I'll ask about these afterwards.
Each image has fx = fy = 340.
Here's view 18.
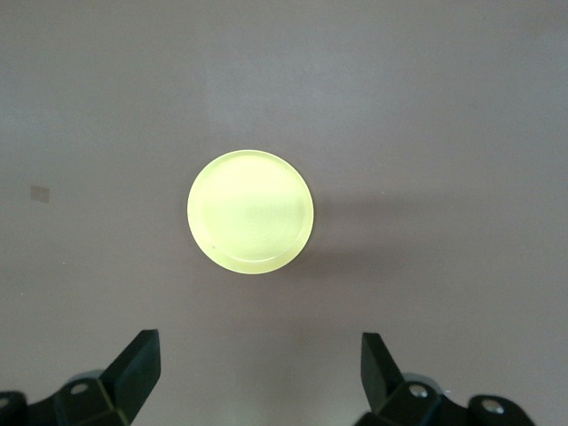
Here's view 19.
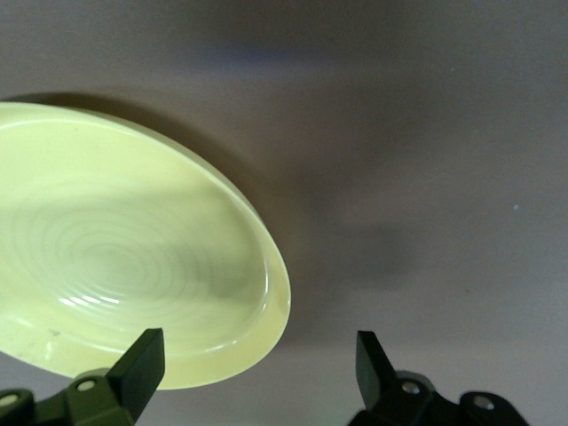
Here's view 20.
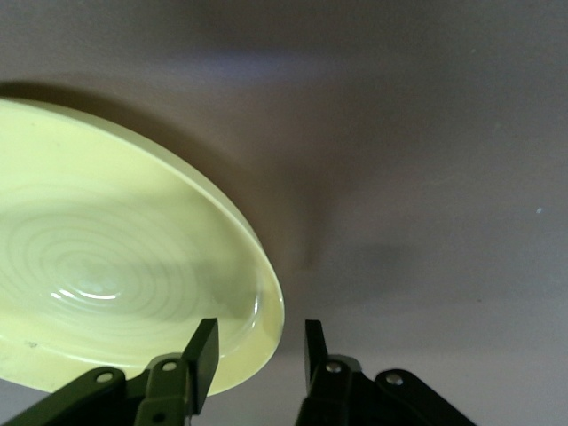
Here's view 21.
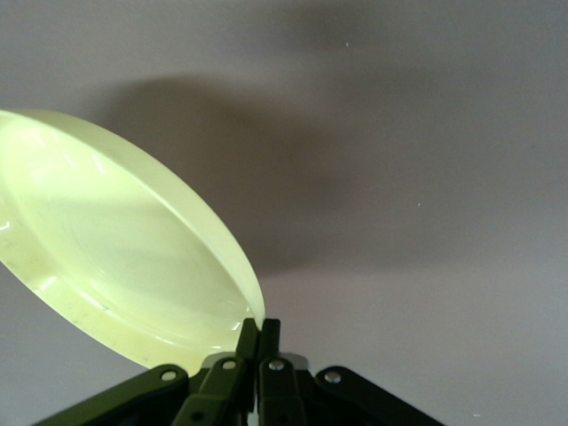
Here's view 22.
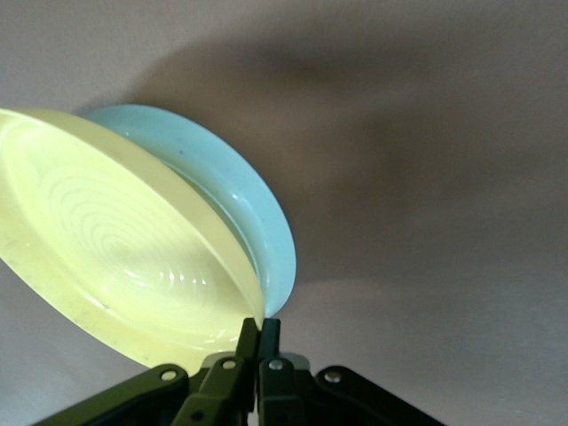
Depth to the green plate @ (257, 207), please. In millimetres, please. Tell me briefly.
It's about 181 mm away.
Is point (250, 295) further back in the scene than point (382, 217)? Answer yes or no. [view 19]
Yes.
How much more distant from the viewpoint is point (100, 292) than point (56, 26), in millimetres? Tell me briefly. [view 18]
Approximately 80 mm.
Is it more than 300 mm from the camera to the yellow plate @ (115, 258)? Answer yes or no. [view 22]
No.
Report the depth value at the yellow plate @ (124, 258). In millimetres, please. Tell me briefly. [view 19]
Estimated at 174 mm.
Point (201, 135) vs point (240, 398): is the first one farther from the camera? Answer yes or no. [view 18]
No.
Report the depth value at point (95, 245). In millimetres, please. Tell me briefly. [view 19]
169 mm.
